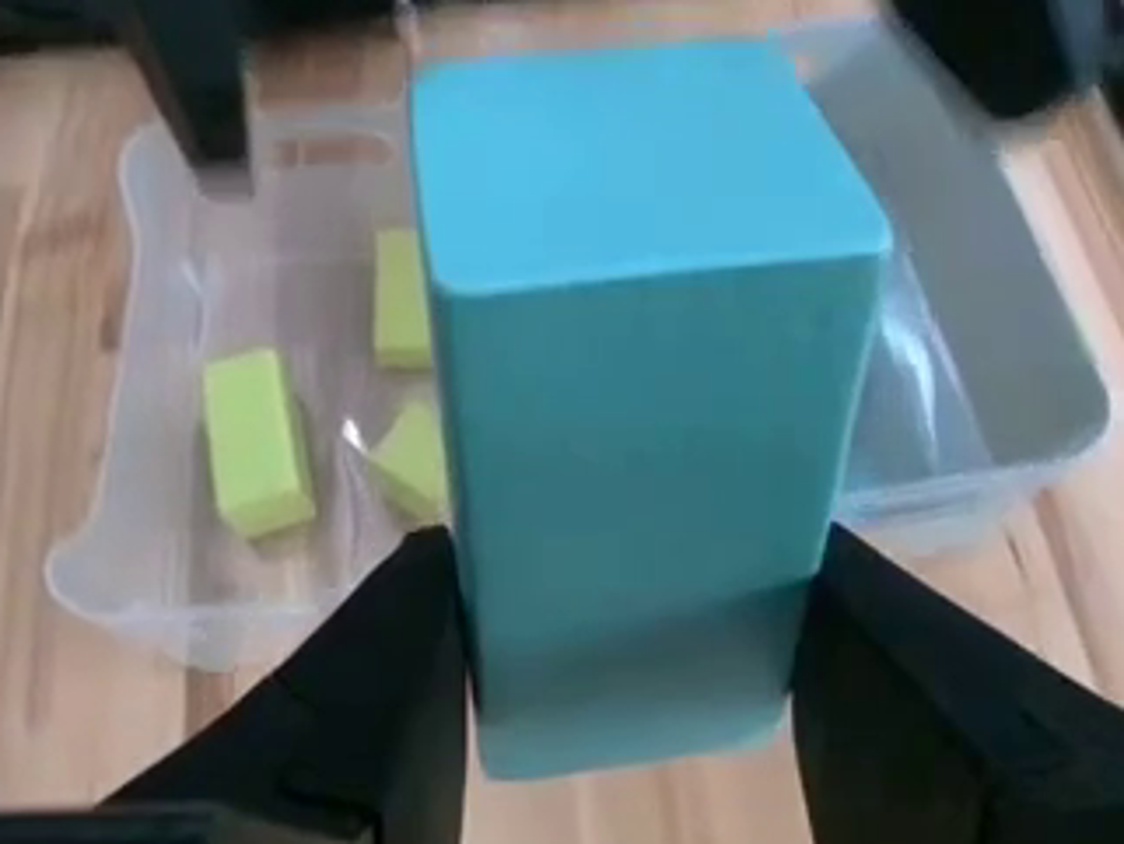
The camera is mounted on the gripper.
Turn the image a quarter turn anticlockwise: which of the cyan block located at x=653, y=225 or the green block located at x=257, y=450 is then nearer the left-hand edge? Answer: The cyan block
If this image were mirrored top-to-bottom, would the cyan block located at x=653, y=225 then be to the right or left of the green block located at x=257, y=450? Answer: Right
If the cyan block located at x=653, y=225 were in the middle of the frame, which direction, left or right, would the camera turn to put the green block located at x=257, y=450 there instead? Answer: Left
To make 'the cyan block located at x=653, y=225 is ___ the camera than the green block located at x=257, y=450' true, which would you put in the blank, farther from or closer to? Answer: Closer to
